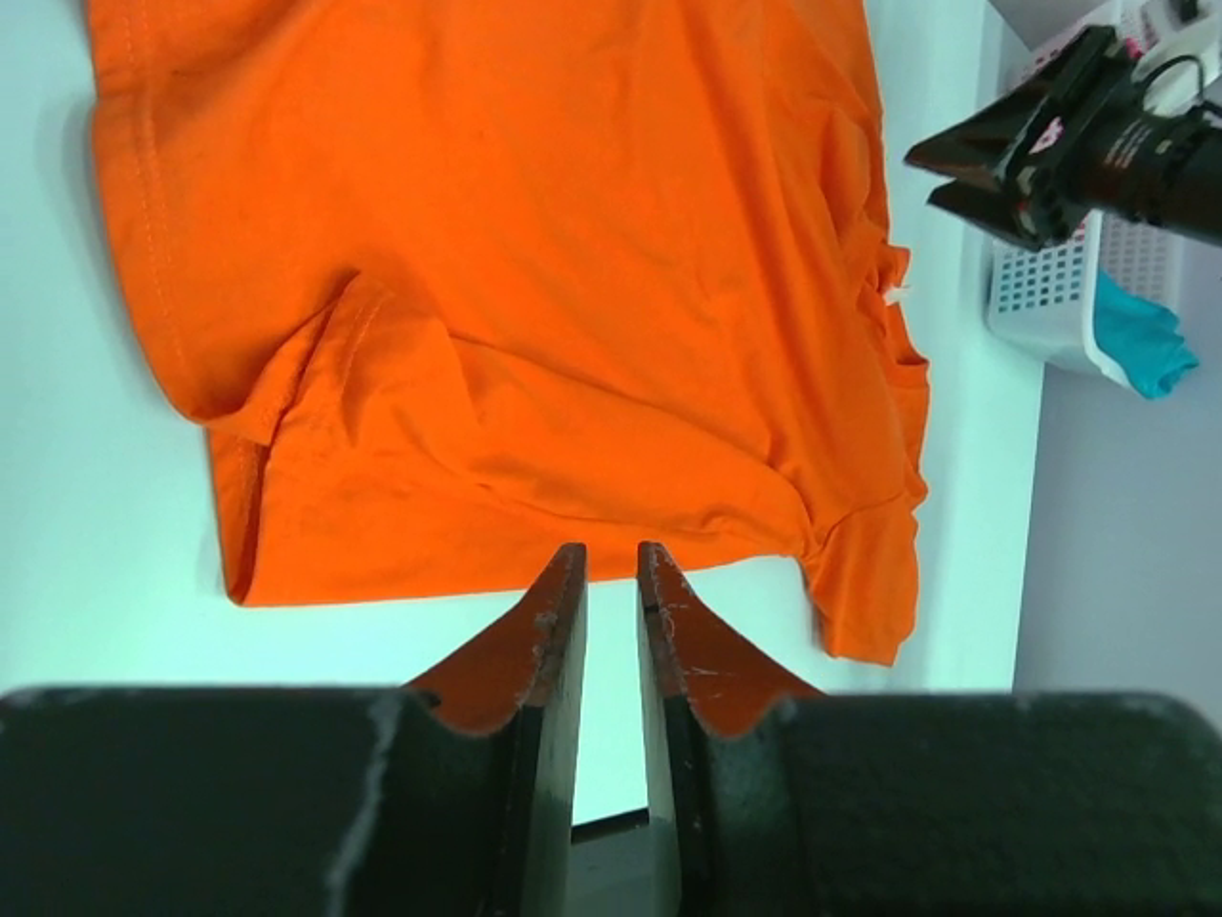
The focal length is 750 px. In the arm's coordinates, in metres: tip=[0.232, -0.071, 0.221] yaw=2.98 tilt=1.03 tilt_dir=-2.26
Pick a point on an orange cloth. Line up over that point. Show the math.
Orange cloth: at (499, 281)
Where the gripper would land: (291, 493)
Offset right in the image ≈ 0.101 m
Offset up in the image ≈ 0.100 m
Image right, in the arm's axes = (cos(yaw), sin(yaw)) = (cos(2.98), sin(2.98)) = (-0.987, 0.161)
Image up, in the arm's axes = (-sin(yaw), cos(yaw)) = (-0.161, -0.987)
Move = offset right × image right + offset up × image up = 0.101 × (-0.987, 0.161) + 0.100 × (-0.161, -0.987) = (-0.116, -0.082) m
New position = tip + move = (0.232, -0.071) + (-0.116, -0.082) = (0.116, -0.153) m
Length of the move = √((-0.116)² + (-0.082)²) = 0.142 m
Lined up already (within 0.02 m)? 0.142 ≥ 0.02, so no
